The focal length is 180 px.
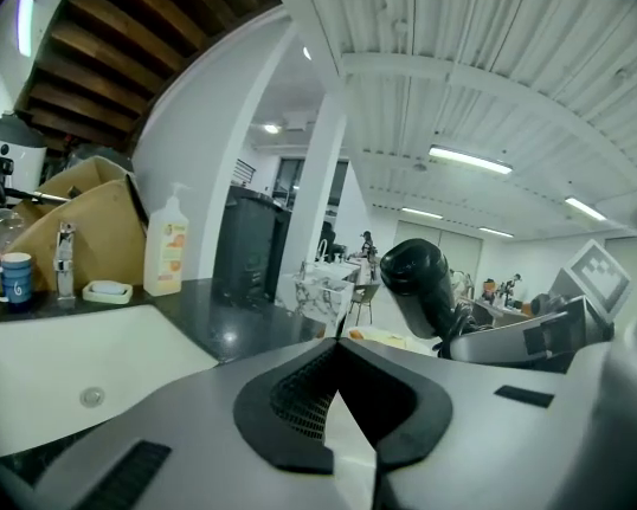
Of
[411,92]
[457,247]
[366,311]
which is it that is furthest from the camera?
[457,247]

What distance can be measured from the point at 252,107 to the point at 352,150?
7.139 ft

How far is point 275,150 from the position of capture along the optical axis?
653.8cm

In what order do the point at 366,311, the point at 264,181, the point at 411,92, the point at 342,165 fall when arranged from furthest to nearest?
the point at 264,181
the point at 342,165
the point at 366,311
the point at 411,92

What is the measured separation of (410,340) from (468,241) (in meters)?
4.08

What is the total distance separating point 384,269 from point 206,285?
2.040 feet

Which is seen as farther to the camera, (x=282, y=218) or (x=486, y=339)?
(x=282, y=218)

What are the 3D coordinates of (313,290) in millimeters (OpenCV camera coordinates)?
(-35, 227, 1127)

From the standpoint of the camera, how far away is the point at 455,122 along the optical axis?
4.873ft

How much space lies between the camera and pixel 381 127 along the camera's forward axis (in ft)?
6.91

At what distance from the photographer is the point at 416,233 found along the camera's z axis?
4.48 metres

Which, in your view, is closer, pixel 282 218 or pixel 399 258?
pixel 399 258

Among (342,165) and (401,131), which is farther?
(342,165)

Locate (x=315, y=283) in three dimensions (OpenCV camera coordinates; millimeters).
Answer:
(-27, 246, 1534)

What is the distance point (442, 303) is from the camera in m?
0.15

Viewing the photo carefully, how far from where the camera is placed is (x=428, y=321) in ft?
0.55

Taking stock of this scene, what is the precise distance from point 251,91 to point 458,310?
4.218 ft

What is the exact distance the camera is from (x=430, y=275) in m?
0.15

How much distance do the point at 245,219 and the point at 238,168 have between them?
22.094 ft

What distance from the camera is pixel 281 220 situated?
176.2 centimetres

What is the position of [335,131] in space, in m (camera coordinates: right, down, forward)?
(0.145, -1.172, 1.483)

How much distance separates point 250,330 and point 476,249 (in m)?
5.69

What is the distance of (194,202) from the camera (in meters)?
0.87
